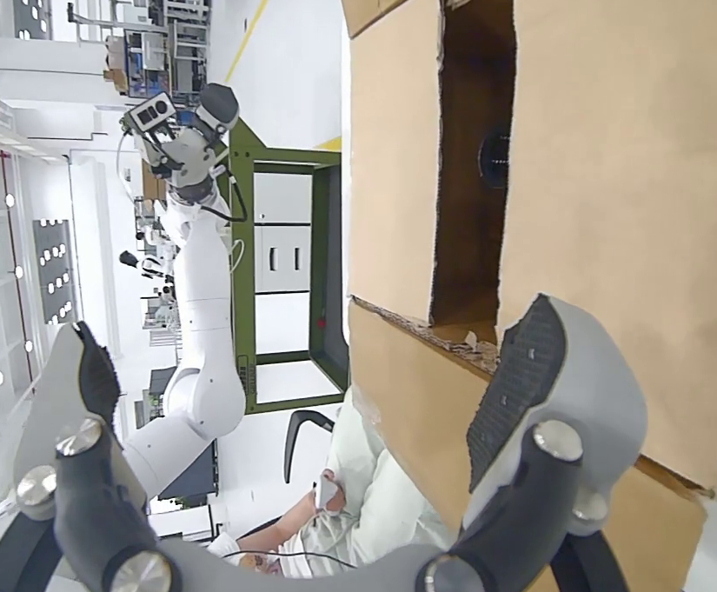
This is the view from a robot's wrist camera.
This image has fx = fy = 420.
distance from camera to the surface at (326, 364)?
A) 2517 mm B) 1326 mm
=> B) 1326 mm
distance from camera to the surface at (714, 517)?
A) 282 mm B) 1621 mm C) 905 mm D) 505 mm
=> A) 282 mm
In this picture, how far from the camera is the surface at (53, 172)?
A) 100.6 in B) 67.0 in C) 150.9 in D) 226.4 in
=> D) 226.4 in
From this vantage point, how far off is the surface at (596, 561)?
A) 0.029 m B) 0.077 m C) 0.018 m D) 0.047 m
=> B) 0.077 m
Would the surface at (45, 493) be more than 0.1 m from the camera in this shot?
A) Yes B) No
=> B) No
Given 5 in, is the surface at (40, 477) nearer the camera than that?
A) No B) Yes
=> B) Yes
